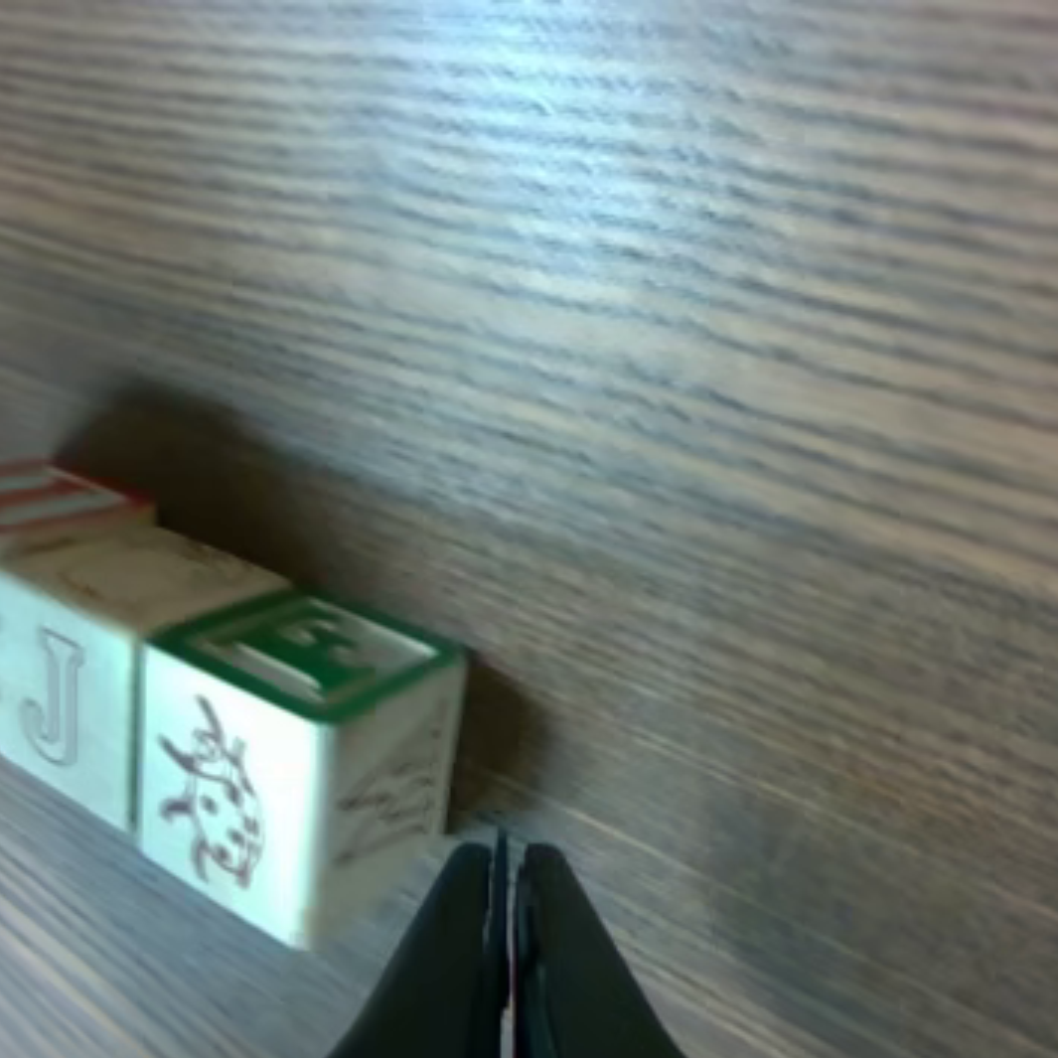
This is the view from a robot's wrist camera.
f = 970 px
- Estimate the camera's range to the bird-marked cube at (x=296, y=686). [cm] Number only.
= 11.1
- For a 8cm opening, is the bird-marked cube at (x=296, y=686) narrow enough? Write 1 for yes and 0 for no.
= 1
